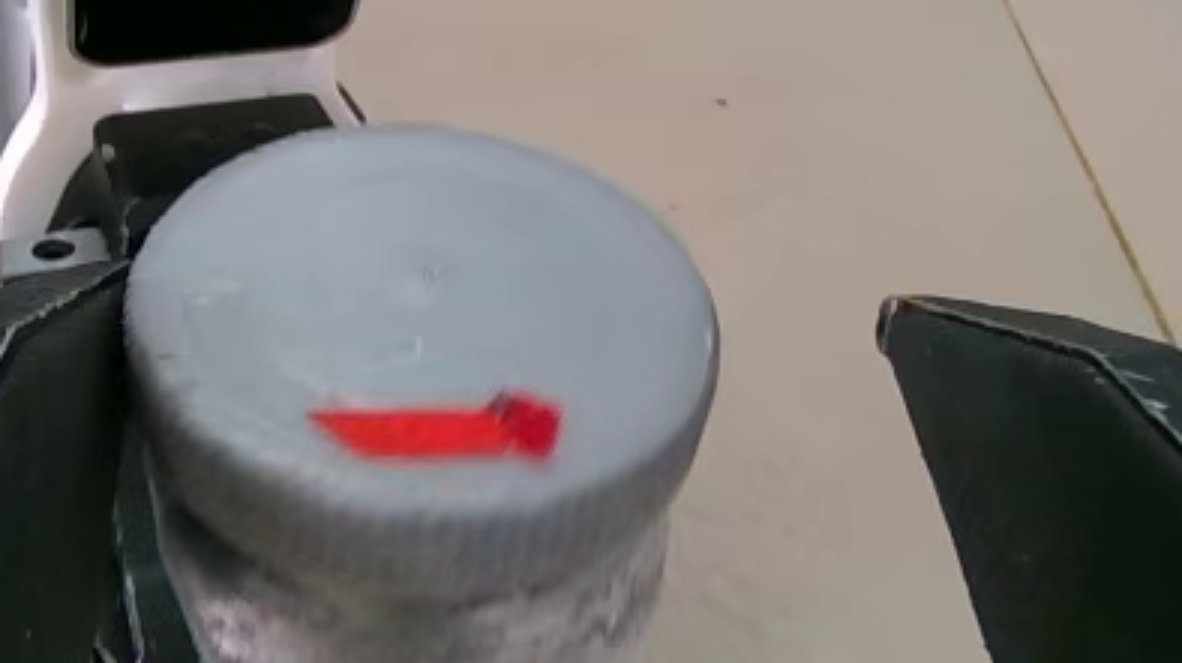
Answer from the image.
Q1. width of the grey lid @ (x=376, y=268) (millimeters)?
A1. 46 mm.

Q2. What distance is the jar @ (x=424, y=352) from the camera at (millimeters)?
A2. 93 mm.

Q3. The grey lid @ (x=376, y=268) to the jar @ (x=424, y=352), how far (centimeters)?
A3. 1.1 cm.

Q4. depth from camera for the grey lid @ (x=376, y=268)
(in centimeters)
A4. 10.1 cm.

